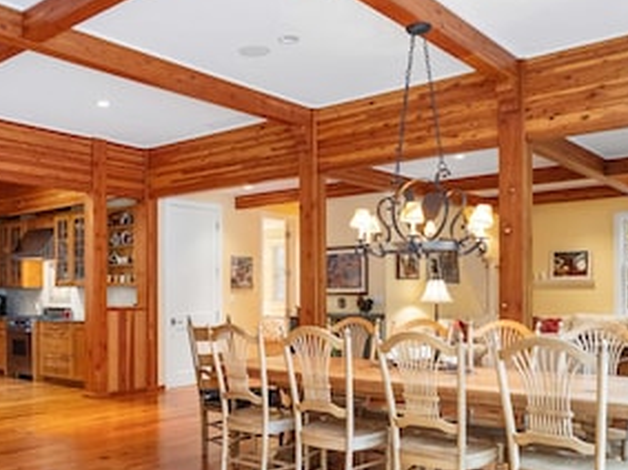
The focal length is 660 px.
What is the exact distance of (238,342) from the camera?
406 centimetres

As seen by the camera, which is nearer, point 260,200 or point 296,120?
point 296,120

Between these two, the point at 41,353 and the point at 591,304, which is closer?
the point at 41,353

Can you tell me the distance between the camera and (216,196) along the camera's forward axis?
8.91 m

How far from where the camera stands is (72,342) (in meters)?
7.99

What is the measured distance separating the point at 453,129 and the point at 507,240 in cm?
100

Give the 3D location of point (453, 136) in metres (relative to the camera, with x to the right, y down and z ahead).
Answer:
(1.07, -0.76, 5.63)

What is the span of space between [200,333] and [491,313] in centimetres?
628

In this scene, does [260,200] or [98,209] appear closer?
[98,209]

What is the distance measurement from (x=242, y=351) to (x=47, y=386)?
499 centimetres

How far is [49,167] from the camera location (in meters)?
6.79

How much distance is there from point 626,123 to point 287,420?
10.2ft

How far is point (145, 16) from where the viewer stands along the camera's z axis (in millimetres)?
4089

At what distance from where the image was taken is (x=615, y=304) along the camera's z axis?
32.5 feet

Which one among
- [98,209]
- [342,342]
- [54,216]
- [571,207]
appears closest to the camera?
[342,342]

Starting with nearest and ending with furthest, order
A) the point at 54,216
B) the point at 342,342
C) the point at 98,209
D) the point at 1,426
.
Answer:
1. the point at 342,342
2. the point at 1,426
3. the point at 98,209
4. the point at 54,216

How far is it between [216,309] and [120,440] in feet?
12.2

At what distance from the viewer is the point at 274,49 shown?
4780mm

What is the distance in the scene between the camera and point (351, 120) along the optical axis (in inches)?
246

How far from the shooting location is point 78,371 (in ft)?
26.0

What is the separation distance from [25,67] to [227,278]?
15.1 feet

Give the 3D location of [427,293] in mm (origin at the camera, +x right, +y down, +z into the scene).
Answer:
(1304, 737, 8250)

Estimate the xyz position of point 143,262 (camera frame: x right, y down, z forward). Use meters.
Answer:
(-2.08, 0.34, 7.78)
